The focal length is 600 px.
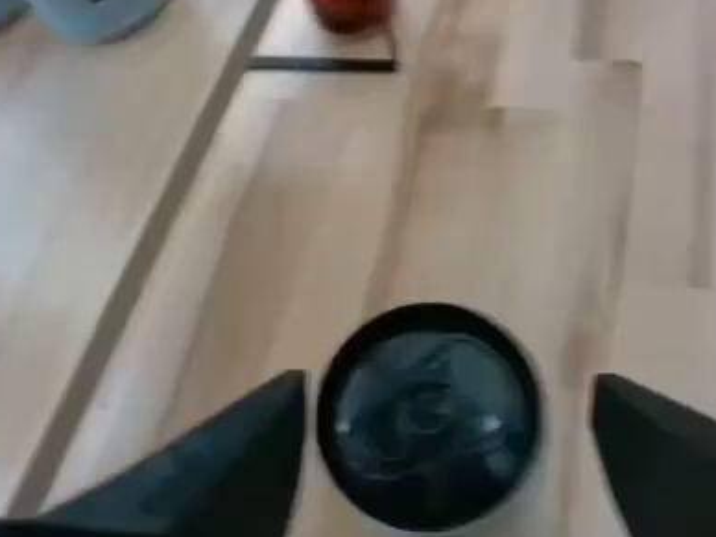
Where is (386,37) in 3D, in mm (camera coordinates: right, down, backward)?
(21, -162, -427)

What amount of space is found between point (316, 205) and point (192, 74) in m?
0.151

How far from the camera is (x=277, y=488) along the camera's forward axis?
0.087m

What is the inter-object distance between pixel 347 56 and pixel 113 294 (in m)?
0.293

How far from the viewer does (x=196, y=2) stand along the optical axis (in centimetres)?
25.1

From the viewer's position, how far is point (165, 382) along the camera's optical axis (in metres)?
0.339

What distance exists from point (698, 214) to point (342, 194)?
20.1 cm

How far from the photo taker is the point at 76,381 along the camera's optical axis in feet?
0.589

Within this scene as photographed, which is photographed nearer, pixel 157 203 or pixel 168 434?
pixel 157 203

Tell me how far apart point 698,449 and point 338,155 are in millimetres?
335

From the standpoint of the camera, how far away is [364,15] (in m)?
0.422

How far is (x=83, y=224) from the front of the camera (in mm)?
207

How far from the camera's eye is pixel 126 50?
0.807ft

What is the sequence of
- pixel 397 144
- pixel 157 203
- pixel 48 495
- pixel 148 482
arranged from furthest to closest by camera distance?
1. pixel 397 144
2. pixel 157 203
3. pixel 48 495
4. pixel 148 482

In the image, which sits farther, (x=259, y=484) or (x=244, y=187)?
(x=244, y=187)

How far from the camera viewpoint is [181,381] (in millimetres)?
337

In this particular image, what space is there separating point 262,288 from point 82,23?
0.167 metres

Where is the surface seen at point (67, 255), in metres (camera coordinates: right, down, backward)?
(-0.095, -0.004, -0.202)

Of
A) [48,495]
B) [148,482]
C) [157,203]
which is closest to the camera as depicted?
[148,482]

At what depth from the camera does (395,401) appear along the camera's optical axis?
0.140m

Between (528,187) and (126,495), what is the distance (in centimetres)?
31.2

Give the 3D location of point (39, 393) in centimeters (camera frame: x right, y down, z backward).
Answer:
(-9.3, 3.7, -17.8)

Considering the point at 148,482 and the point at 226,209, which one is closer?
the point at 148,482
